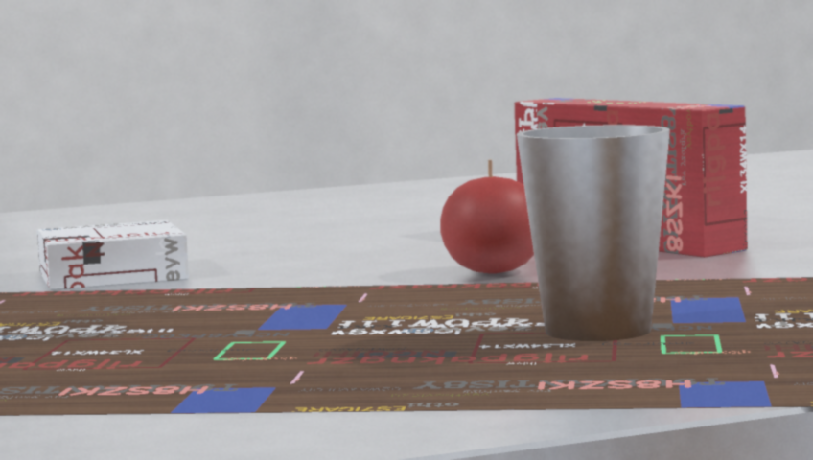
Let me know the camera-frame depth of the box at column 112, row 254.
44.6in.
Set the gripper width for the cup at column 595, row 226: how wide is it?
2.4in.
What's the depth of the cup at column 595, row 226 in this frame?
35.2in.
